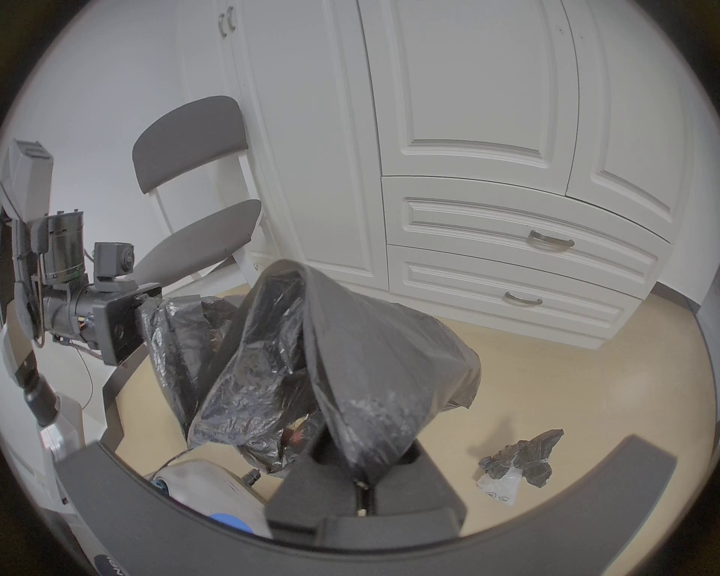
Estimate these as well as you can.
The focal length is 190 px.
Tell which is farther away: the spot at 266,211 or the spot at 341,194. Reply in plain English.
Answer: the spot at 266,211
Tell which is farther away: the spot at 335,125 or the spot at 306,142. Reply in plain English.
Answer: the spot at 306,142
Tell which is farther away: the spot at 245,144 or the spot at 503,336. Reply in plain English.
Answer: the spot at 503,336
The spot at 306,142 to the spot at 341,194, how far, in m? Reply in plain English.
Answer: Straight line: 0.164 meters.
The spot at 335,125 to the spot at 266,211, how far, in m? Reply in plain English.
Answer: ~0.411 meters
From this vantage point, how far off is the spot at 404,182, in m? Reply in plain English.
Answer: The camera is 0.392 meters from the spot at 404,182.
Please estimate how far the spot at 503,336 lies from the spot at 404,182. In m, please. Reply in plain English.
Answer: roughly 0.549 meters
